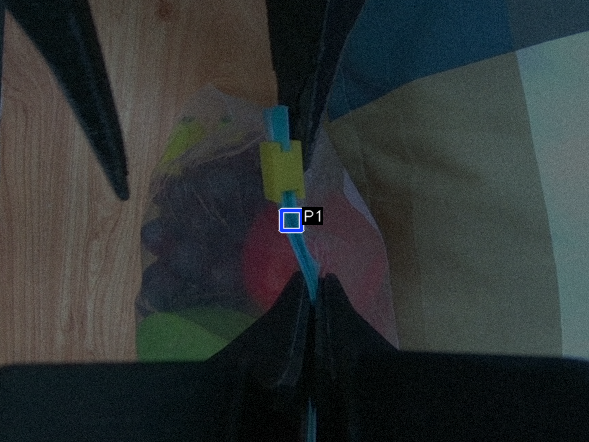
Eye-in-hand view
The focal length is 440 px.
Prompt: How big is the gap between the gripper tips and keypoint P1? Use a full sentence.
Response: The distance from the fingertips to keypoint P1 is 0.044 m.

